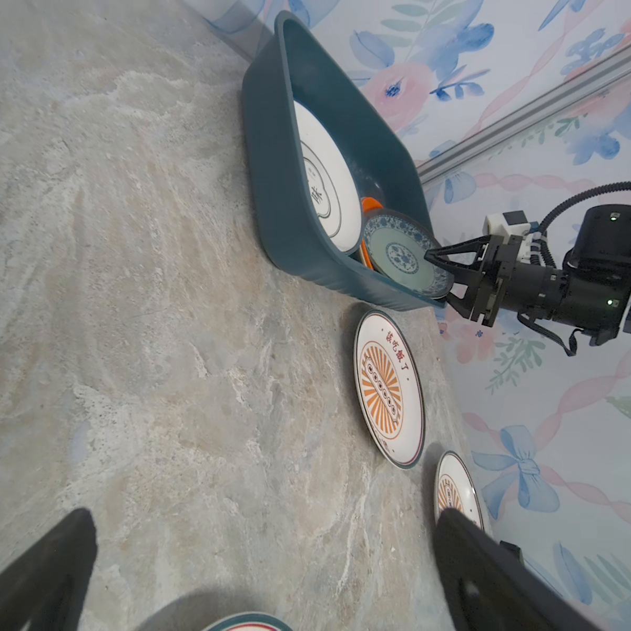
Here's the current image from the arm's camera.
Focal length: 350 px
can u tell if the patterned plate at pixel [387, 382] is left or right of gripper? right
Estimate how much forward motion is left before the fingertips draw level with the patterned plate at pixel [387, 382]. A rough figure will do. 31cm
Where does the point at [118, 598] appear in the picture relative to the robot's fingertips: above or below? below
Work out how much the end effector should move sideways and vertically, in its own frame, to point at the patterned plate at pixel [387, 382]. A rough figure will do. right 16cm, then down 18cm
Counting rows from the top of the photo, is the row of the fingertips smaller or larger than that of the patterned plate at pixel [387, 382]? larger
